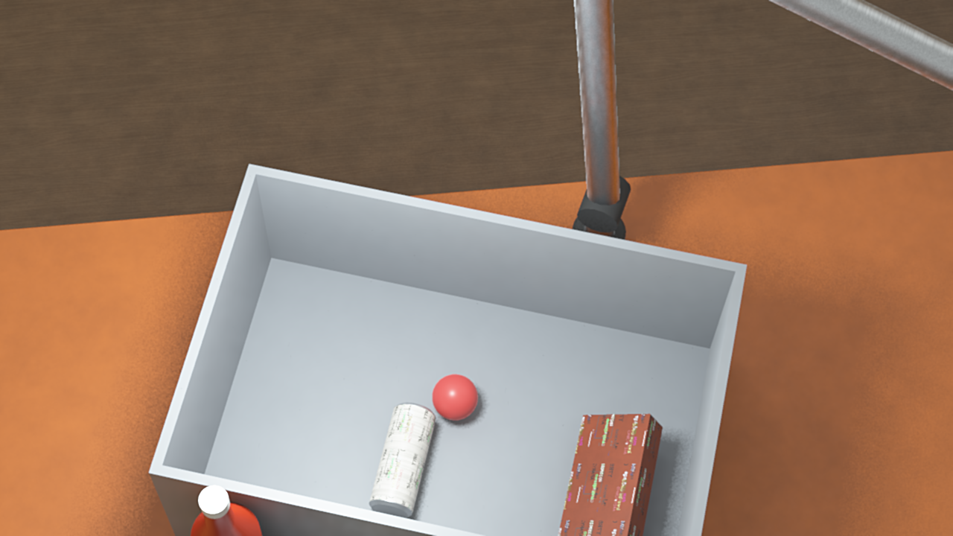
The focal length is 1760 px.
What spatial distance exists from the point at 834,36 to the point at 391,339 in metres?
1.35

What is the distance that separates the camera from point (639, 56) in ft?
10.46

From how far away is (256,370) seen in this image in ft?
7.25

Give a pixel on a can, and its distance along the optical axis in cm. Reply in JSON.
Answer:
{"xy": [403, 460], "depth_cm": 210.3}

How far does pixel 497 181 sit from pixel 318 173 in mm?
313

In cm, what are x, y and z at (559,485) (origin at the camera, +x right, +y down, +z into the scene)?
(10.1, 26.5, 214.8)

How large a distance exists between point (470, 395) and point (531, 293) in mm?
158

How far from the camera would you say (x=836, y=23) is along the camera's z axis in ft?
5.63

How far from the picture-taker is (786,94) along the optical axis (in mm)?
3157

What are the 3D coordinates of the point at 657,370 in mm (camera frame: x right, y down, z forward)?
(228, 129, 2220)

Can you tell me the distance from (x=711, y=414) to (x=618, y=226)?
391 mm

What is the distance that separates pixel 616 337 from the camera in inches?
88.19

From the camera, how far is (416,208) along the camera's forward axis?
2078mm

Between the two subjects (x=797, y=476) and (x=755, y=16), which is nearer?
(x=797, y=476)

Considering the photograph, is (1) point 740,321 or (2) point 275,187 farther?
(1) point 740,321

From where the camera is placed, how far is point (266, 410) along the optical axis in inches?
86.04

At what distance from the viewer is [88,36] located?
3.19m

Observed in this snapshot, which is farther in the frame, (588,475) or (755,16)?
(755,16)
